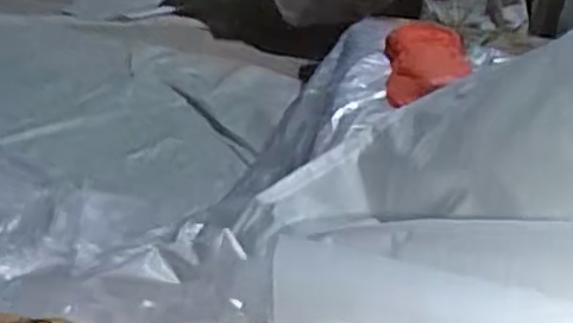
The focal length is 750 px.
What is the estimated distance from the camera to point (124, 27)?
212.1cm

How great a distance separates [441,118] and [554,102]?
0.12 metres

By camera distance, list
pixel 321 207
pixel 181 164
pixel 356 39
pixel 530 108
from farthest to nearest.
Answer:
pixel 181 164
pixel 356 39
pixel 321 207
pixel 530 108

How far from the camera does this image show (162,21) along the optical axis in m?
2.20

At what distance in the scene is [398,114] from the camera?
0.67m

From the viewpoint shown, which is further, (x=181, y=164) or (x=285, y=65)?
(x=285, y=65)

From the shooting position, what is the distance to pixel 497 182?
528 mm

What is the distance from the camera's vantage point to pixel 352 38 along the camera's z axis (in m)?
1.22

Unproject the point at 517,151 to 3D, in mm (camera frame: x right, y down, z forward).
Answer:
(164, -7, 518)

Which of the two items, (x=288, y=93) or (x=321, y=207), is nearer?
(x=321, y=207)

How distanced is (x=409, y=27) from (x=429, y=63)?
9.2 cm

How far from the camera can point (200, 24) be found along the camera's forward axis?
2.14 metres

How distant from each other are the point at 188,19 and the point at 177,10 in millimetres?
87

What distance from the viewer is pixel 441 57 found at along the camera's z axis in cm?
105.2

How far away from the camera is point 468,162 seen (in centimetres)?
55.5

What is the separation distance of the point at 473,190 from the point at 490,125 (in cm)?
6.5

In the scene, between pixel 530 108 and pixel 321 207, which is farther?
pixel 321 207

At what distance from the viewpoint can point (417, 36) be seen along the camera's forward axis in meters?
1.09

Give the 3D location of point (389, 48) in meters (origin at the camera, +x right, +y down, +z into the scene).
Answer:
(0.156, -0.173, 1.130)

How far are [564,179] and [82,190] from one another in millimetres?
1088

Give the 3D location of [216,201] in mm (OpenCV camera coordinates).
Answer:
(-120, 71, 1375)

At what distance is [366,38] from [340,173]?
0.57 m

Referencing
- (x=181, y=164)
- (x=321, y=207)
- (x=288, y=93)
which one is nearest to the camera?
(x=321, y=207)
